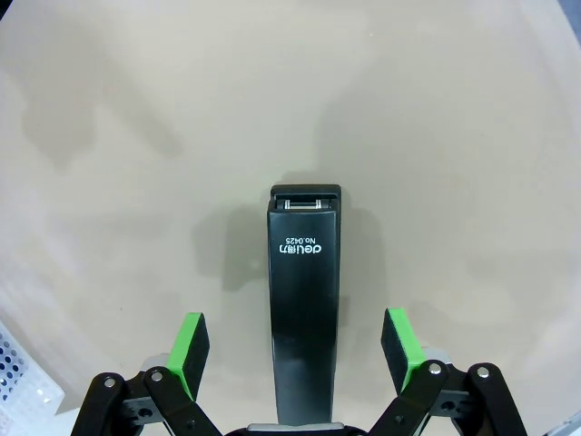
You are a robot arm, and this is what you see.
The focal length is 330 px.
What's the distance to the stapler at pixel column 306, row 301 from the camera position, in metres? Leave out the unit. 0.13
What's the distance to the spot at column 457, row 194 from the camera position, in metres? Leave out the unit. 0.15
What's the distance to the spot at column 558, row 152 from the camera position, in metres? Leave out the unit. 0.13
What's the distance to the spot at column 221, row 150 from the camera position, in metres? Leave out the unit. 0.15
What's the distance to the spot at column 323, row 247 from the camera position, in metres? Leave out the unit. 0.12
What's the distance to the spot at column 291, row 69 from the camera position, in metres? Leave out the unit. 0.13
